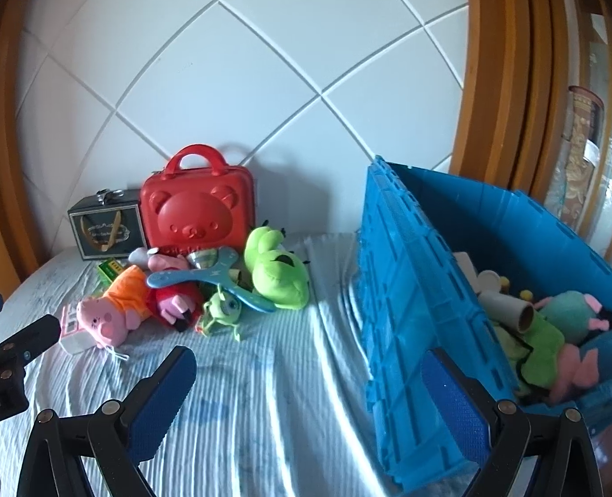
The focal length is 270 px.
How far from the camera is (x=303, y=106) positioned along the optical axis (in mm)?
668

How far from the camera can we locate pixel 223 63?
569 millimetres

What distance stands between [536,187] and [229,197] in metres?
1.08

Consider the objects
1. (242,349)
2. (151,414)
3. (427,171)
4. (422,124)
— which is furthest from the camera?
(422,124)

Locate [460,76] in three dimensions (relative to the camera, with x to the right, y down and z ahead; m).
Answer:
(0.499, -0.576, 0.657)

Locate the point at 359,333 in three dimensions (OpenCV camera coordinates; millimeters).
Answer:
(104, 164, 505)

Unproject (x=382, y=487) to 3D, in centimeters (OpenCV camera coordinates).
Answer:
(10.4, 31.9, 25.1)

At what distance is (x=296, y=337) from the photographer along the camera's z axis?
49.9 centimetres

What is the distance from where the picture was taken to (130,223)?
2.019 feet

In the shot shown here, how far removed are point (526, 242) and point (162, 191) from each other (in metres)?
0.86

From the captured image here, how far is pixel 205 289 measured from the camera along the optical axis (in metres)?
0.53

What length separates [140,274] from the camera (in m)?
0.48

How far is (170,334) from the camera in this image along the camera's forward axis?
1.545 ft

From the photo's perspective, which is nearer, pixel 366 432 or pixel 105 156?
pixel 366 432

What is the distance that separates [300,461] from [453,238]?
0.58 m

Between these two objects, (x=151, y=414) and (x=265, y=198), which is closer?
(x=151, y=414)

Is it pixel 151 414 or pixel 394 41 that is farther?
pixel 394 41

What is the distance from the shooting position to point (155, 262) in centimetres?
54.0

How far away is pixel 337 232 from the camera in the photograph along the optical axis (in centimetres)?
87.8

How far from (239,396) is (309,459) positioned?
0.494ft

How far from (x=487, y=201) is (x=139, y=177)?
93.6cm

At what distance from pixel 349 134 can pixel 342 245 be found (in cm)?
32.7

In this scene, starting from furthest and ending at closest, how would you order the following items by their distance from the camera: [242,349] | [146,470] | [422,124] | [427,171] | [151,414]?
[422,124] → [427,171] → [242,349] → [146,470] → [151,414]
